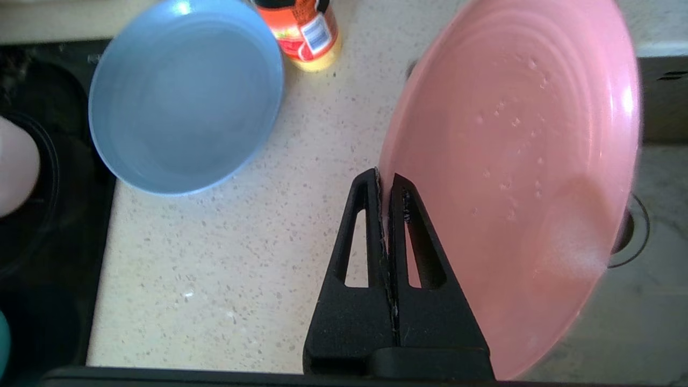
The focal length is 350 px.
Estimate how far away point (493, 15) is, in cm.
15.2
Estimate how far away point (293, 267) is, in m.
0.31
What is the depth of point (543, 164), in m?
0.20
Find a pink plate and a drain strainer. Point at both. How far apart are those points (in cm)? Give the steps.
Pink plate: at (512, 138), depth ≈ 18.3 cm
Drain strainer: at (634, 235), depth ≈ 46.5 cm
Offset across the image ≈ 30.8 cm
Depth offset = 46.5 - 18.3 = 28.2 cm
Straight-line distance = √(offset across the image² + depth offset²) = √(30.8² + 28.2²) = 41.8 cm
